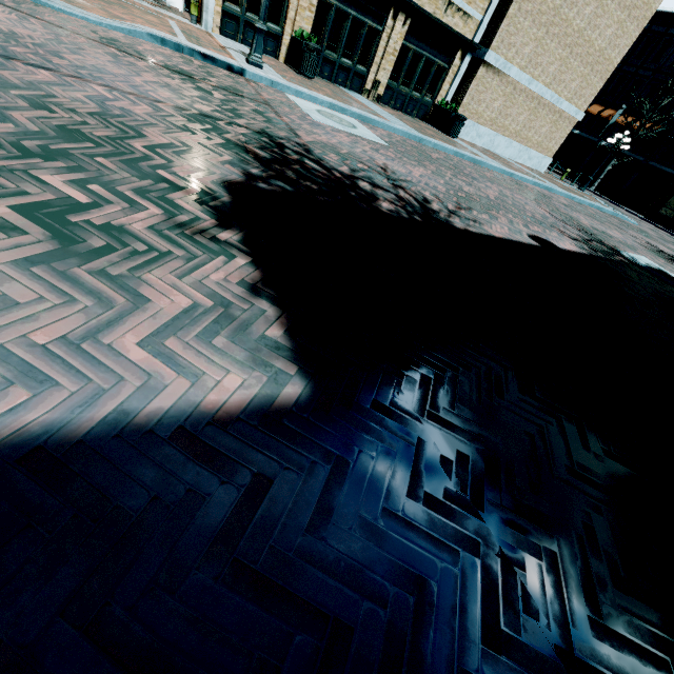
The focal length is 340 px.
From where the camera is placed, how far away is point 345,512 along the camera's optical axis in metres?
1.30

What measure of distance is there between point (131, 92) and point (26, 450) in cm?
475

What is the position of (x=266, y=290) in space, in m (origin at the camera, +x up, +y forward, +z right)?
(0.30, 2.15, -0.45)

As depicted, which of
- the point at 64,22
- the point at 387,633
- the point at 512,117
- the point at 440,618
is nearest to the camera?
the point at 387,633

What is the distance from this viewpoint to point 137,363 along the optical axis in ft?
4.73

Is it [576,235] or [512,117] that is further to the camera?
[512,117]

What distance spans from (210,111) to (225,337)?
4.54 meters

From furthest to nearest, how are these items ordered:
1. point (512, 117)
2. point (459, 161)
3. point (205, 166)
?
point (512, 117), point (459, 161), point (205, 166)

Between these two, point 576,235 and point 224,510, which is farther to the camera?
point 576,235

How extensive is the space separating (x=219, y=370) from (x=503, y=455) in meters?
1.56

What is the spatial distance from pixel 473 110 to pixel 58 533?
22.0 metres

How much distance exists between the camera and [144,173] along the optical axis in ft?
8.91

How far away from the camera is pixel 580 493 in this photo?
183cm

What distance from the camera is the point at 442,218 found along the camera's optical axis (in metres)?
5.02

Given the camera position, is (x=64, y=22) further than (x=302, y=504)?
Yes

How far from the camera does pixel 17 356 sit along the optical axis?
1.29m

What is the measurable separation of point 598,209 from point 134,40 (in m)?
20.8

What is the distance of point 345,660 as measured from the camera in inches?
38.6

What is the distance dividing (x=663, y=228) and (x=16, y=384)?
38.7m

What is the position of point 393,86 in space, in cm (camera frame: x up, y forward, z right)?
(1128, 1520, 254)

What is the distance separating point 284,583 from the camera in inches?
41.9

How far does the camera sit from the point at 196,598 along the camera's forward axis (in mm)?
965

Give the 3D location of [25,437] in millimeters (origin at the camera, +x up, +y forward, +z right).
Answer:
(-329, 1103, -1018)
